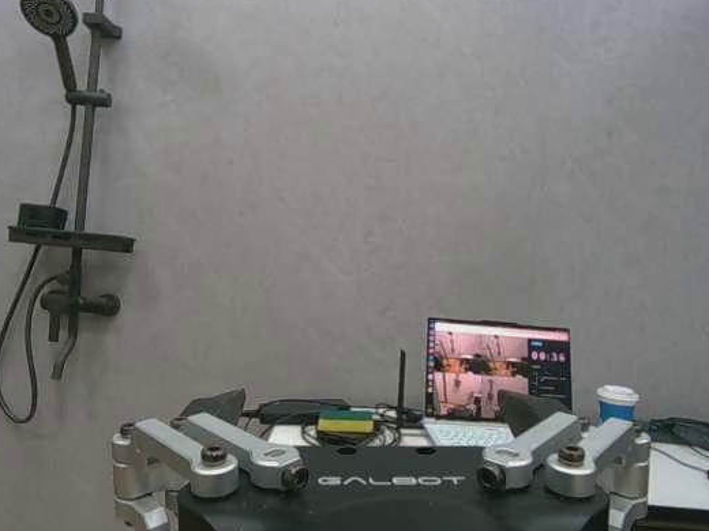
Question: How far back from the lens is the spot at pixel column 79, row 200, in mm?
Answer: 1338 mm

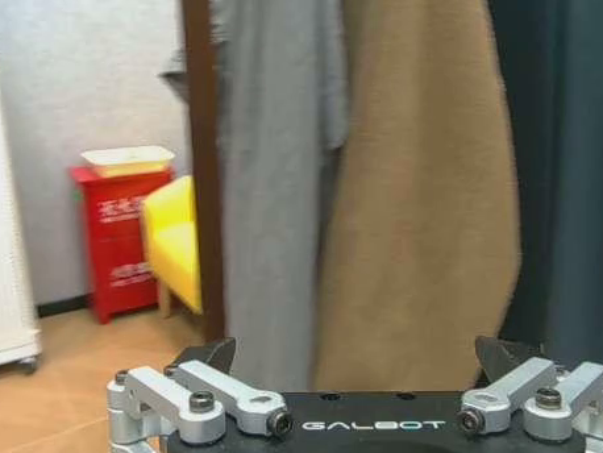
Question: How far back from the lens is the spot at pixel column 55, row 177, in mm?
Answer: 1729 mm

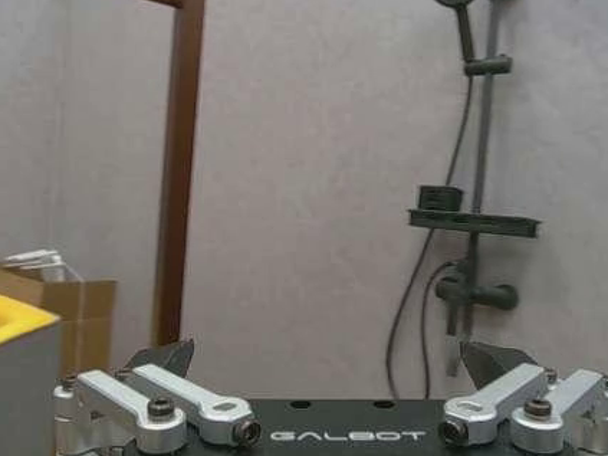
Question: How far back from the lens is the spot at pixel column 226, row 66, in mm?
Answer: 1891 mm

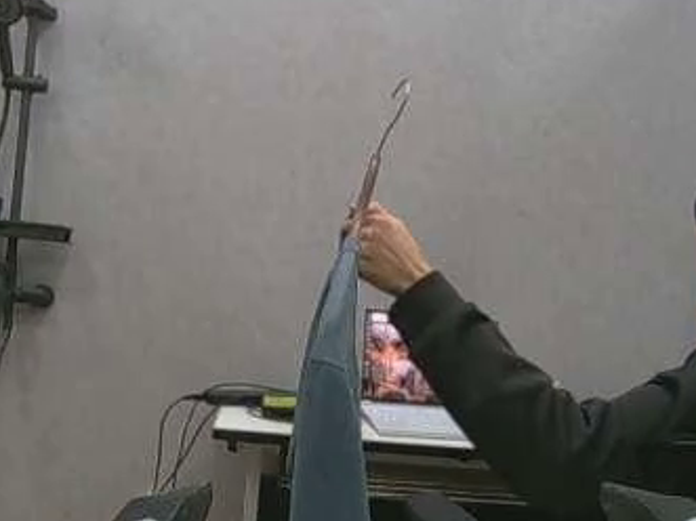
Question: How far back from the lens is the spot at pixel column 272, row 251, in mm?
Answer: 2178 mm

